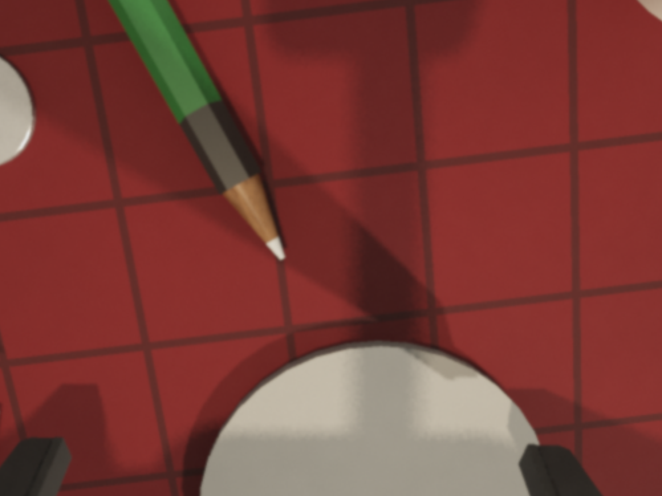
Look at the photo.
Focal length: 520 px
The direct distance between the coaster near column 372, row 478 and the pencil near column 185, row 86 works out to 10.2 centimeters.
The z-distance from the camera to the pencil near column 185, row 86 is 10.7 centimeters.
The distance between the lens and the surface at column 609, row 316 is 13.2 centimeters.
